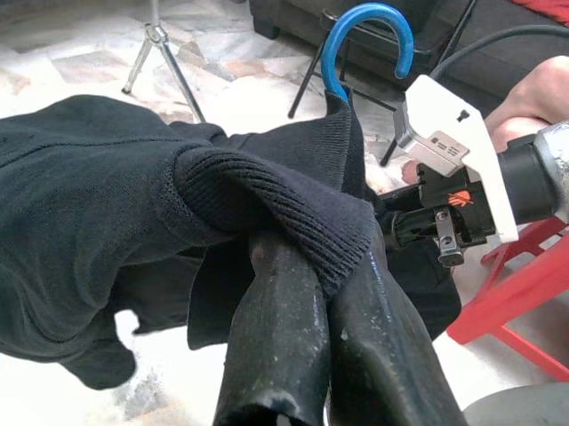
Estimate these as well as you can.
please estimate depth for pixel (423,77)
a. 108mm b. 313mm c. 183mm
c.
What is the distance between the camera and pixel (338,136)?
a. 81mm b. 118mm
b.
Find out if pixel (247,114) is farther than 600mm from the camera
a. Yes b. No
a.
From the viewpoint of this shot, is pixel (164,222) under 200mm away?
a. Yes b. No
a.
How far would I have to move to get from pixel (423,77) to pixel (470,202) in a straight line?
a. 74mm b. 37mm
a.
